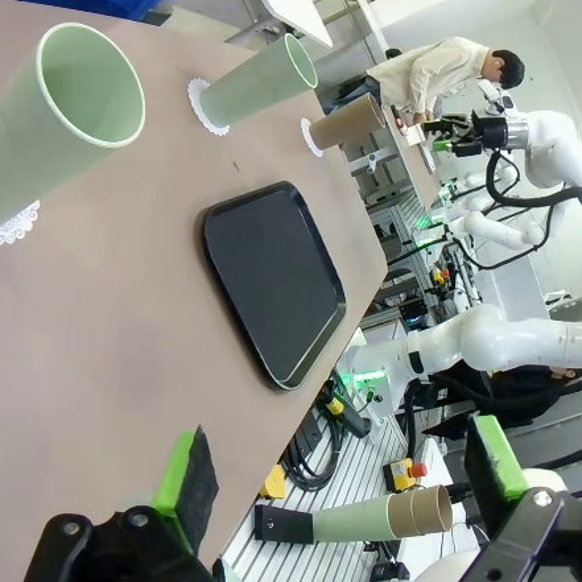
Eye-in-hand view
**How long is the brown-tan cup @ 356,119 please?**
It's about 0.16 metres long.

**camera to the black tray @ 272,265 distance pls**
Depth: 0.68 metres.

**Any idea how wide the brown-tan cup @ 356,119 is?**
Just about 0.07 metres.

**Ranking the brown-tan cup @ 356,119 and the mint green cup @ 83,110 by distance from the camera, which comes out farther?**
The brown-tan cup, by depth.

